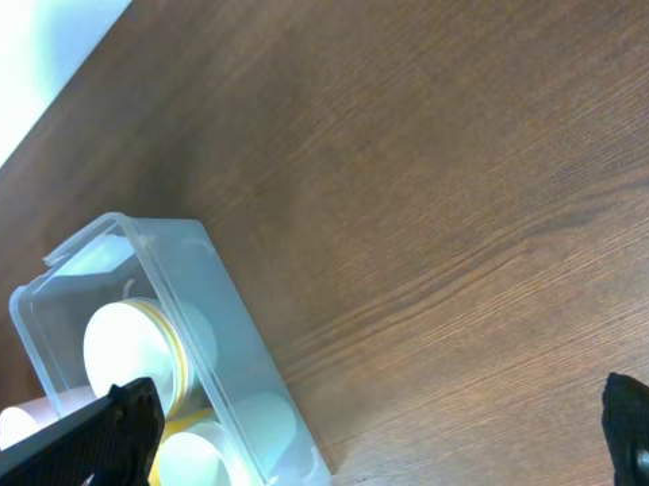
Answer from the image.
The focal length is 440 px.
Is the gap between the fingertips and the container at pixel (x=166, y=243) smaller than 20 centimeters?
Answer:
no
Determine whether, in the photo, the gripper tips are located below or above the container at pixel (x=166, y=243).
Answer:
below
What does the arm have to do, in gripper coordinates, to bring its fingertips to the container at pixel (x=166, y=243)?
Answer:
18.1 centimeters left, 9.0 centimeters down and 27.4 centimeters forward
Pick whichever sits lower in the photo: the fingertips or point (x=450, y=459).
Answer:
point (x=450, y=459)
